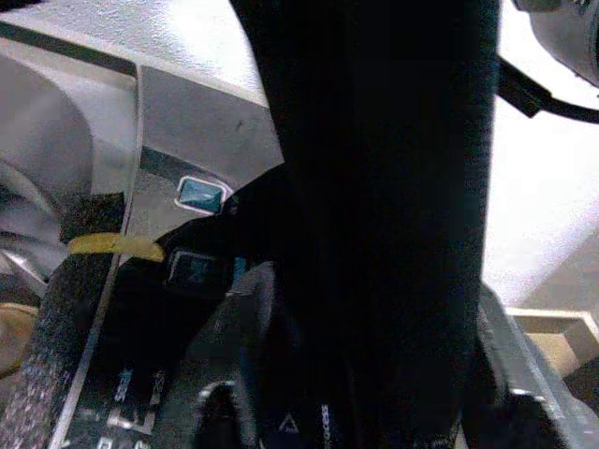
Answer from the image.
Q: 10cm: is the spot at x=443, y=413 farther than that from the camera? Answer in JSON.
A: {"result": false}
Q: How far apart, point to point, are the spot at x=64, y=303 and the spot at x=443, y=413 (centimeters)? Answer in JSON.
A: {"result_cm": 11.7}
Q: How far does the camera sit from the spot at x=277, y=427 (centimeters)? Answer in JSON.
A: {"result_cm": 10.0}
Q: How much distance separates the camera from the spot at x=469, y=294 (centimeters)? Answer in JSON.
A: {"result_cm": 6.0}
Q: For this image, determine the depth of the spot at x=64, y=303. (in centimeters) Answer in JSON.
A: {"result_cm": 12.2}
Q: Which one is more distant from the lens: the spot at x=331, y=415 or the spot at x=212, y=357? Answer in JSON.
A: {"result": "spot at x=331, y=415"}
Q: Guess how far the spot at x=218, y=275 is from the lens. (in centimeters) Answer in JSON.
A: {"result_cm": 13.2}
